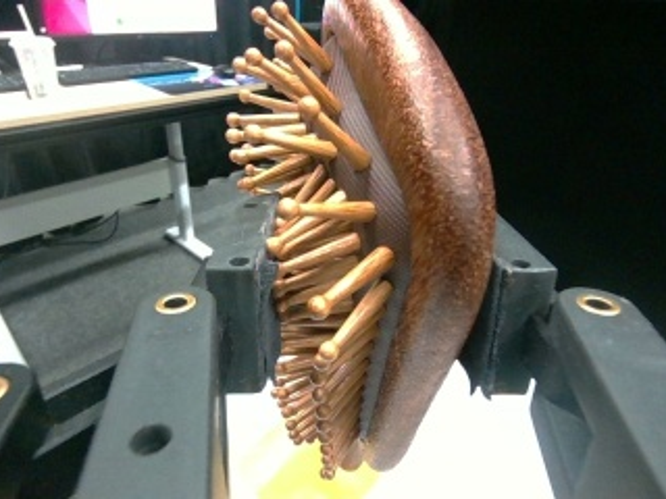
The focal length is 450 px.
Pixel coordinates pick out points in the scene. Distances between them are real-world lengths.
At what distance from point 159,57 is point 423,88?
6.061 feet

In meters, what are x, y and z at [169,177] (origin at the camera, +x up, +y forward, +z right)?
(0.283, 1.779, -0.646)

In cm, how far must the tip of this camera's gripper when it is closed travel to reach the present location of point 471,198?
4.2

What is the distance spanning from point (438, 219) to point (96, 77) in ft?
4.866

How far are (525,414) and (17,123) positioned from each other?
103.2 centimetres

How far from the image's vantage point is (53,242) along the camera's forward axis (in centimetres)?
190.3

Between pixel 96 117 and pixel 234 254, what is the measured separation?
3.511 ft

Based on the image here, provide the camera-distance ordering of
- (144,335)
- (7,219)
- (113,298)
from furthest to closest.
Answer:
(113,298), (7,219), (144,335)

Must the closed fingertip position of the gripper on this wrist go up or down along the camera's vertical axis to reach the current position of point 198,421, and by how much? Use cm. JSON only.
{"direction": "down", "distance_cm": 1.8}

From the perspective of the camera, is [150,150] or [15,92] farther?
[150,150]

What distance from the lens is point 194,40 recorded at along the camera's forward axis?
175.0cm

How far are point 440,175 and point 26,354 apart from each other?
1.622m

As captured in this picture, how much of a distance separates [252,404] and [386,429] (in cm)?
36.7

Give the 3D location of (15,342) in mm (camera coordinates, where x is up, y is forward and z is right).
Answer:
(-290, 1390, -991)

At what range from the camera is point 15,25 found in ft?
4.117

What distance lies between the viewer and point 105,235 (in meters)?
1.980

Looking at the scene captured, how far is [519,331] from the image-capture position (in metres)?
0.087

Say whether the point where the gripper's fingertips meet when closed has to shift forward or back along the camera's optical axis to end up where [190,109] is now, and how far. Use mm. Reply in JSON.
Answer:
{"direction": "forward", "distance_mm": 1025}

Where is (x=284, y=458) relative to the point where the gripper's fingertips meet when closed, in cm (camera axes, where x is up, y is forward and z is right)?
(-17.8, 27.5, -5.1)

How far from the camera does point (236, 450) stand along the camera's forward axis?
0.392m

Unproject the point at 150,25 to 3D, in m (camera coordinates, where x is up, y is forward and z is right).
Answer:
(0.755, 1.510, -0.614)

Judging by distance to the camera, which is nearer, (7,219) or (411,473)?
(411,473)

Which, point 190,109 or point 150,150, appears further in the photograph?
point 150,150

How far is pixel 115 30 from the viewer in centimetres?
144.0

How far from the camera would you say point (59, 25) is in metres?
1.333

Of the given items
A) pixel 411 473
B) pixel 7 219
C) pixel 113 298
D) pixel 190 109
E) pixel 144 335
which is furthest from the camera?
pixel 113 298

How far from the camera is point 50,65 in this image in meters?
1.054
